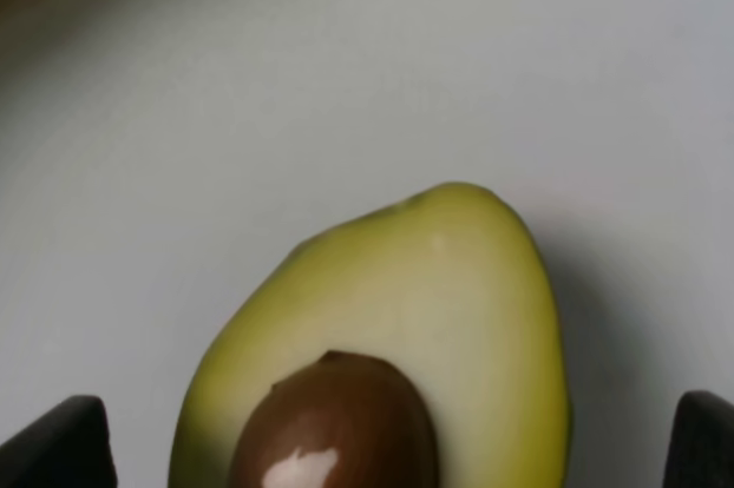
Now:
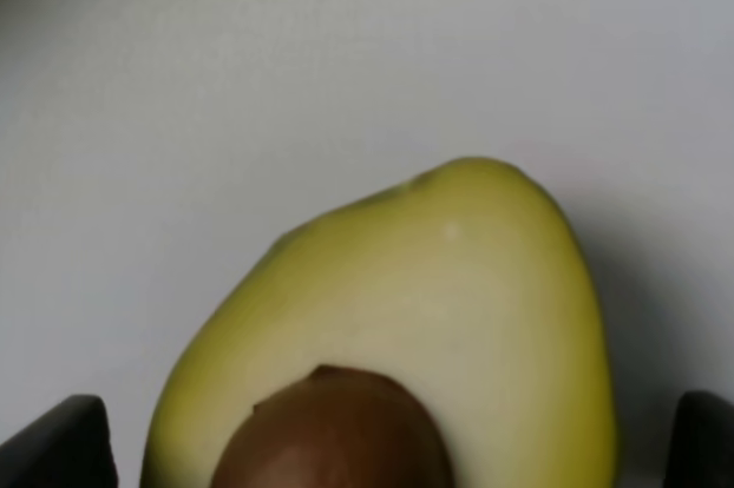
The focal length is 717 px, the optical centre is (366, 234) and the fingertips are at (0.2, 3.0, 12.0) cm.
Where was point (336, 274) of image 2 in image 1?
[343, 276]
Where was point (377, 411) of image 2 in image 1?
[376, 386]
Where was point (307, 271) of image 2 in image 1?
[319, 274]
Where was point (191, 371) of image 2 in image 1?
[219, 356]
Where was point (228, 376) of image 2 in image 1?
[251, 361]
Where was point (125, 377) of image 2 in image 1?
[149, 368]
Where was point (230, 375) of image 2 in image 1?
[253, 360]
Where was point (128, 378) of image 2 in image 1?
[152, 369]
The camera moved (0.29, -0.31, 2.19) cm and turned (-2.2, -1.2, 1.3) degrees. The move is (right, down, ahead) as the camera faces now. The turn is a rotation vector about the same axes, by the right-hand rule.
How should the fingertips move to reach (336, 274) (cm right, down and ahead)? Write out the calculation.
In image 1: (343, 276)
Lens distortion: small
Without the rotation = (343, 276) rotated by (2.2, 1.2, -1.3) degrees = (359, 249)
Disparity in y = 249 − 274 = -25 px
Pixels from centre = 249 − 234 = 15 px
Depth = (focal length × move down − pixels from centre × move ahead) ÷ disparity = (717 × (-0.31) − 15 × 2.19) ÷ (-25) = (-222.27 − 32.85) ÷ (-25) = -255.12 ÷ (-25) = 10.2 cm
Right of the camera = (x − centre x) × depth ÷ focal length = (336 − 366) × 10.2 ÷ 717 = -0.4 cm
Down from the camera = (y − centre y) × depth ÷ focal length = (274 − 234) × 10.2 ÷ 717 = 0.6 cm
Offset = (right, down, depth) − fingertips = (-0.4, 0.6, 10.2) − (0.2, 3.0, 12.0) = (-0.6, -2.4, -1.8) cm
Between the fingers? no
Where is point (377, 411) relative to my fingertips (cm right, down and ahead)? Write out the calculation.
In image 1: (376, 386)
Lens distortion: small
Without the rotation = (376, 386) rotated by (2.2, 1.2, -1.3) degrees = (394, 357)
Disparity in y = 357 − 411 = -54 px
Pixels from centre = 357 − 234 = 123 px
Depth = (focal length × move down − pixels from centre × move ahead) ÷ disparity = (717 × (-0.31) − 123 × 2.19) ÷ (-54) = (-222.27 − 269.37) ÷ (-54) = -491.64 ÷ (-54) = 9.1 cm
Right of the camera = (x − centre x) × depth ÷ focal length = (377 − 366) × 9.1 ÷ 717 = 0.1 cm
Down from the camera = (y − centre y) × depth ÷ focal length = (411 − 234) × 9.1 ÷ 717 = 2.2 cm
Offset = (right, down, depth) − fingertips = (0.1, 2.2, 9.1) − (0.2, 3.0, 12.0) = (-0.1, -0.8, -2.9) cm
Between the fingers? no
